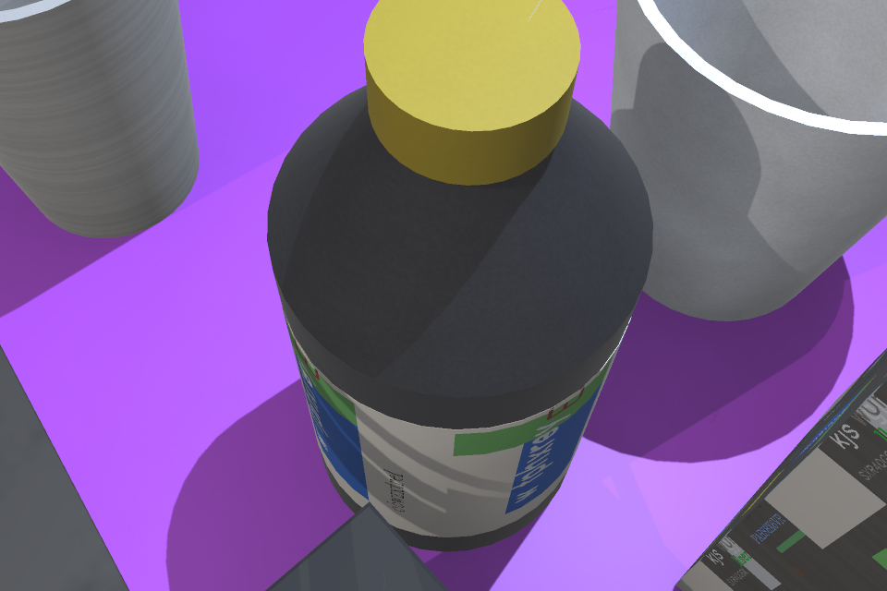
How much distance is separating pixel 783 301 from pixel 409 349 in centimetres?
15.9

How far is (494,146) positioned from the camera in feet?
0.464

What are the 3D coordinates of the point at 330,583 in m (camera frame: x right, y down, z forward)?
(-0.020, 0.050, 0.184)

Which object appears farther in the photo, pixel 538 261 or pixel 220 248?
pixel 220 248

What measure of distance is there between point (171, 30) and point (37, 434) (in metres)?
0.112

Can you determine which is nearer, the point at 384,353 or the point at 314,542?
the point at 384,353

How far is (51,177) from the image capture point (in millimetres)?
269

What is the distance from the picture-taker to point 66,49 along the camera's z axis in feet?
0.732

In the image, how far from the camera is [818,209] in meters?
0.225

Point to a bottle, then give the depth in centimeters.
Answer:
(457,267), 15.9 centimeters

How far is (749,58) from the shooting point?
11.55 inches

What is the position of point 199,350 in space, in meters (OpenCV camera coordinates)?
(-0.067, 0.015, 0.289)

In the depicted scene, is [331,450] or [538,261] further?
[331,450]

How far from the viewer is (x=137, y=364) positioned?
0.941 feet

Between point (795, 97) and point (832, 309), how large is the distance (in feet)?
0.201

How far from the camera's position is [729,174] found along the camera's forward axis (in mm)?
222

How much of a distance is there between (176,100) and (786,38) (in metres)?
0.164

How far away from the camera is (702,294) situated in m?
0.280
